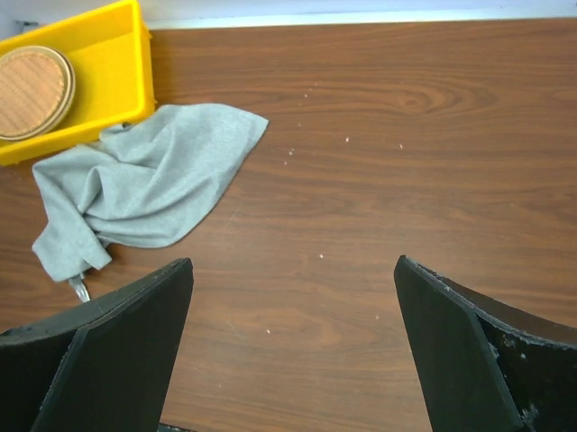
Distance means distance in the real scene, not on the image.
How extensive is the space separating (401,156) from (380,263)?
0.172 metres

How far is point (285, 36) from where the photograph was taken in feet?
2.115

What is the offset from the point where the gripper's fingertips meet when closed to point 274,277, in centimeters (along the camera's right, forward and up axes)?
(-3.2, 40.6, -7.0)

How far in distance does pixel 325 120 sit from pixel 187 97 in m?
0.266

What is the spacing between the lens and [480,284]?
1.634ft

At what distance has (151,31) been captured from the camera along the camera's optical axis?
0.708 m

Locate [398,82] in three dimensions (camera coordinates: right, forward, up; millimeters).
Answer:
(169, 584, 231)

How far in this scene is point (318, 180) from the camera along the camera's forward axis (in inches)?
22.60

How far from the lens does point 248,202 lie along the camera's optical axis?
59.0 cm

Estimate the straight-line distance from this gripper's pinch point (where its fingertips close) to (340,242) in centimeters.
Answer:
40.4

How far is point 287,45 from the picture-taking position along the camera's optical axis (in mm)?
640

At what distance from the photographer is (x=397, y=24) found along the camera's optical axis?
0.608 metres

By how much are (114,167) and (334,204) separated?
379 mm

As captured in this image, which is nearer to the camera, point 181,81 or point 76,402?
point 76,402

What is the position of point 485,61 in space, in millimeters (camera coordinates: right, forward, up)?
(305, 564, 258)

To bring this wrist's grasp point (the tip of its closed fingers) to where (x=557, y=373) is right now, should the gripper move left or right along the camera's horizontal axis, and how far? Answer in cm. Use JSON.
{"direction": "right", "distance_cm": 4.4}

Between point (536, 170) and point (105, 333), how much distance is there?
59.8cm

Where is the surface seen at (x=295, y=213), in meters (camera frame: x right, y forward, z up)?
(-0.001, 0.570, 0.013)

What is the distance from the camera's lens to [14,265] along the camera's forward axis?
0.652 metres

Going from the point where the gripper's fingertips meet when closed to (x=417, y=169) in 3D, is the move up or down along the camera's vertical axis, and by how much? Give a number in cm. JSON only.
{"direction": "up", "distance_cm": 9.9}

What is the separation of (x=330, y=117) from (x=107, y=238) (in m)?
0.430

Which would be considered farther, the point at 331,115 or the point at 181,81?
the point at 181,81

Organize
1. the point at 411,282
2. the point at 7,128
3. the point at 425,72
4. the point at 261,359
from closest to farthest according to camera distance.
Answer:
the point at 411,282 < the point at 261,359 < the point at 425,72 < the point at 7,128

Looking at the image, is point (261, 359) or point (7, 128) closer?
point (261, 359)

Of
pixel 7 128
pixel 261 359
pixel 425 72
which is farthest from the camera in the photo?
pixel 7 128

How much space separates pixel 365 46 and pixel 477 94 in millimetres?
203

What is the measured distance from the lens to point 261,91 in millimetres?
629
